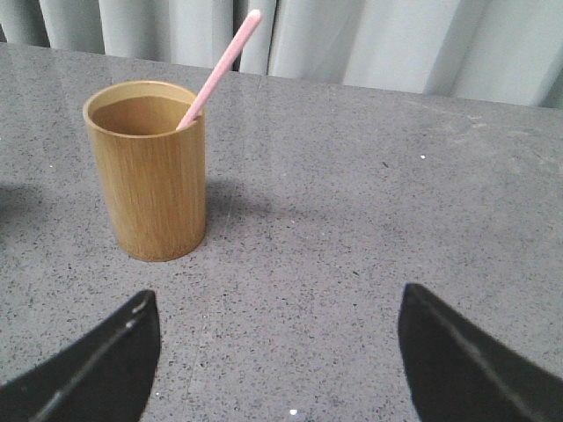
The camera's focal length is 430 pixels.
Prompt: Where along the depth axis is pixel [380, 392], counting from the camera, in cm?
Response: About 30.6 cm from the camera.

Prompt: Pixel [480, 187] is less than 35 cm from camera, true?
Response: no

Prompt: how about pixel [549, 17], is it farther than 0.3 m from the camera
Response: yes

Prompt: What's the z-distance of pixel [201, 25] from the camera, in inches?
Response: The depth is 24.0 in.

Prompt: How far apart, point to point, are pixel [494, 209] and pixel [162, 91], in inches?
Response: 14.2 in or so.

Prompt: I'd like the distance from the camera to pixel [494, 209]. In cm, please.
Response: Depth: 46.8 cm.

